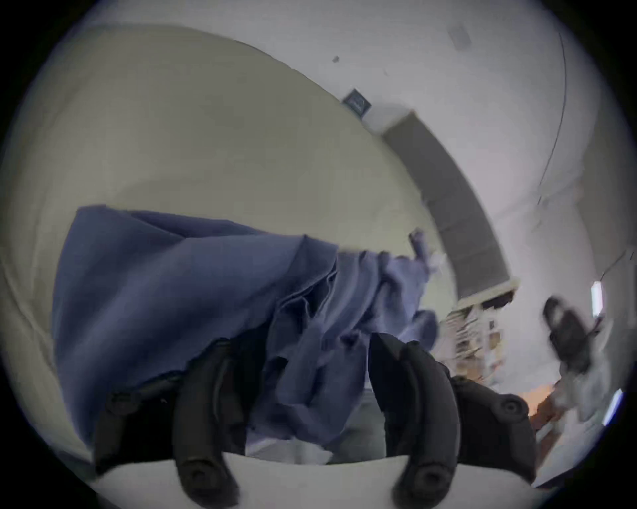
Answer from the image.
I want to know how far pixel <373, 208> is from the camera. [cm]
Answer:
Approx. 36.2 centimetres.
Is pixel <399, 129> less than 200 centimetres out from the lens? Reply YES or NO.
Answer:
YES.
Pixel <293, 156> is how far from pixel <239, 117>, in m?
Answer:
Approx. 0.092 metres.
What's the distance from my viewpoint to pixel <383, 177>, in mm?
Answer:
Approx. 534 millimetres.
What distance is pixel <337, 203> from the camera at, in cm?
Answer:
Approx. 25.9 centimetres.
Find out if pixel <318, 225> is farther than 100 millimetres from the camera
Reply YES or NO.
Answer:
YES.
